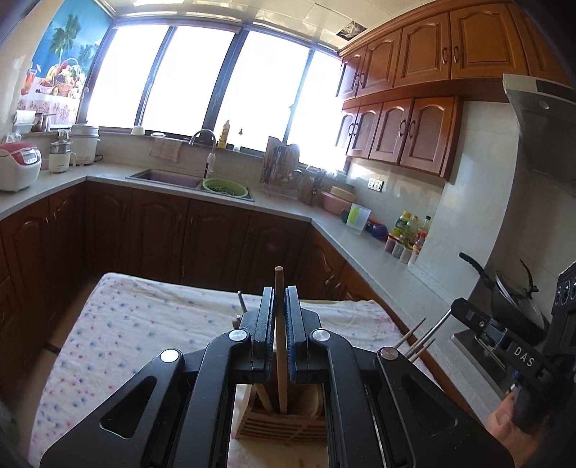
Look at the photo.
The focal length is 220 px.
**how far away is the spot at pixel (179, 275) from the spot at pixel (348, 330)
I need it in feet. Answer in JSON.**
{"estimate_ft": 3.7}

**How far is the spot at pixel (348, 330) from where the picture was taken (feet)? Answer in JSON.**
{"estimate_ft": 1.7}

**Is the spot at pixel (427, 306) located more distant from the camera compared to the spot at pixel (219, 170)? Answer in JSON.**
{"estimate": false}

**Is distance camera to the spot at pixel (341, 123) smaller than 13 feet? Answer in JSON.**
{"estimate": true}

